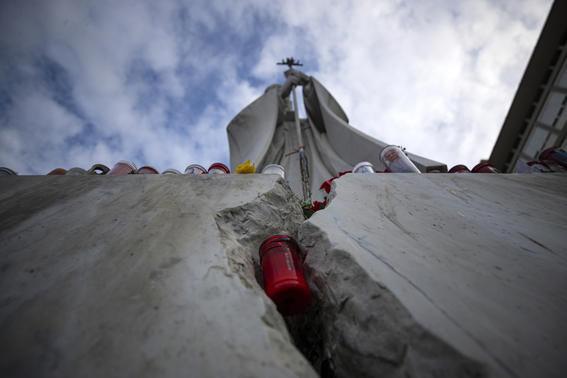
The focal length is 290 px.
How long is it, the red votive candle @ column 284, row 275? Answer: roughly 0.13 metres
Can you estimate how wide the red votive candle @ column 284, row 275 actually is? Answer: roughly 0.06 metres
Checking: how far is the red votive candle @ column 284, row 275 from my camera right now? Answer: roughly 0.46 metres
